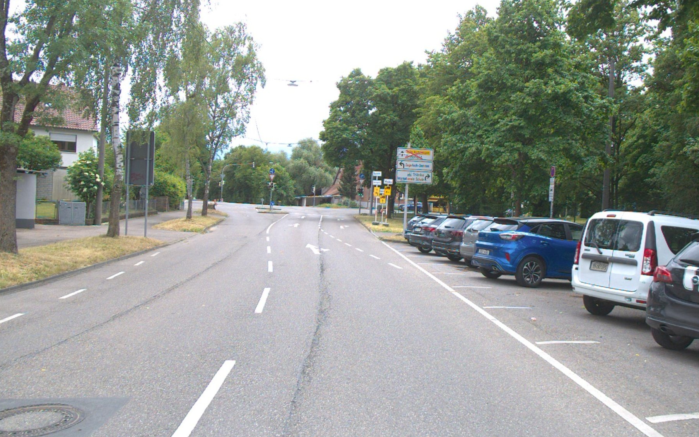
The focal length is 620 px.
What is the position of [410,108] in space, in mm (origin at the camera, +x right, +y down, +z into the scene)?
(5974, -10219, 60797)

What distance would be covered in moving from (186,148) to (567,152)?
21679 millimetres

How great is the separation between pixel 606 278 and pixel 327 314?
4.25 metres

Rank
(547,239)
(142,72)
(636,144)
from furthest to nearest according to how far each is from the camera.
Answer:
(636,144) > (142,72) > (547,239)

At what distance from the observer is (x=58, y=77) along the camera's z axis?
47.7 feet

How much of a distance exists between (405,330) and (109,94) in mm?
18539

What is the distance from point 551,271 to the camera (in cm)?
1395

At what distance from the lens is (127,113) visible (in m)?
22.9

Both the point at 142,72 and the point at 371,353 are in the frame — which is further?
the point at 142,72

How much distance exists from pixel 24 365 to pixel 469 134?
2364 centimetres

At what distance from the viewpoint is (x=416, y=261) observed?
1829 centimetres

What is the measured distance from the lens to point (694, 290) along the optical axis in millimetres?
6998

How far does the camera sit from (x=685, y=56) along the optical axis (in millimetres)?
14783

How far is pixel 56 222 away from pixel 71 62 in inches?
729

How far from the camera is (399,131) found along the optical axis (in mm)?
55224

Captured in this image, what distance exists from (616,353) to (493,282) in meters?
6.88

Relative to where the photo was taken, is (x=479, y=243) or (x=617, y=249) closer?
(x=617, y=249)

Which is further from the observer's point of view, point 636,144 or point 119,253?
point 636,144

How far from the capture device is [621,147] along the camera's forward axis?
1257 inches

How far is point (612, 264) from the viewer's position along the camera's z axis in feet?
30.5

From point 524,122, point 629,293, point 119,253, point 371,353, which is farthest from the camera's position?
point 524,122

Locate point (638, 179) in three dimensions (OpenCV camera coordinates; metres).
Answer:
(16.48, -2.11, 35.45)

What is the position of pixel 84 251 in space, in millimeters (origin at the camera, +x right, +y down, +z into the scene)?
(-7545, 896, 17889)
